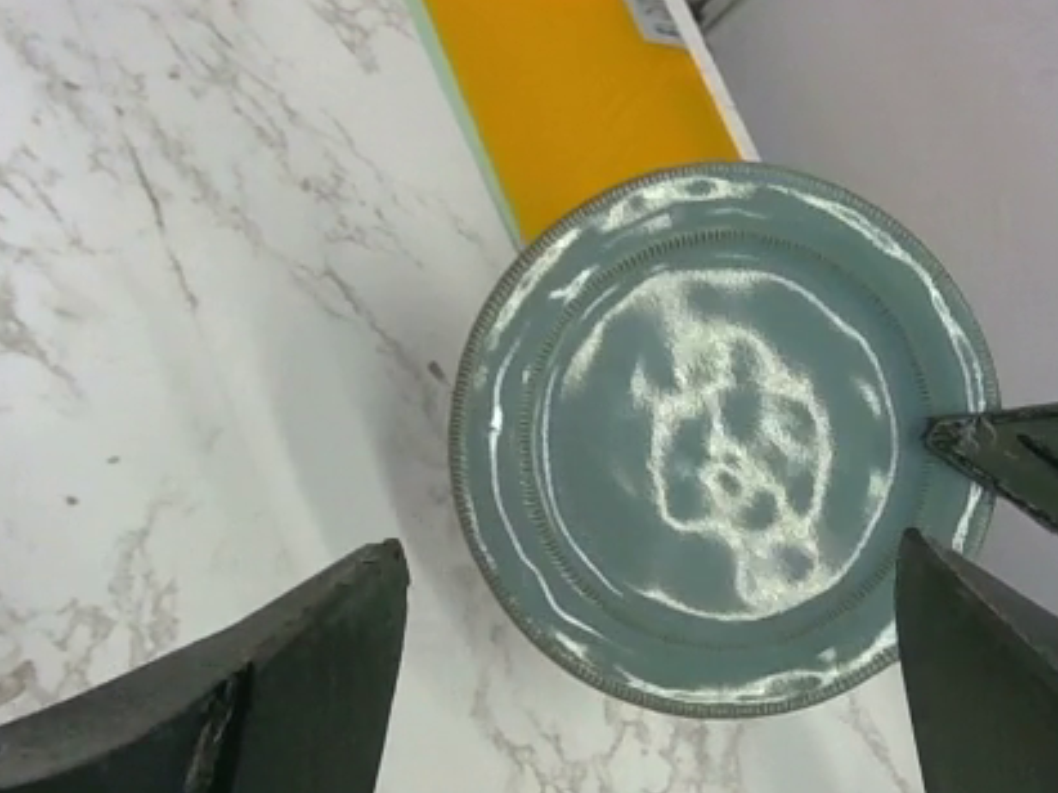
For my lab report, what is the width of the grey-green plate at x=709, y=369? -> 18.5 cm.
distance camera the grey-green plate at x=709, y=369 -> 38.3 cm.
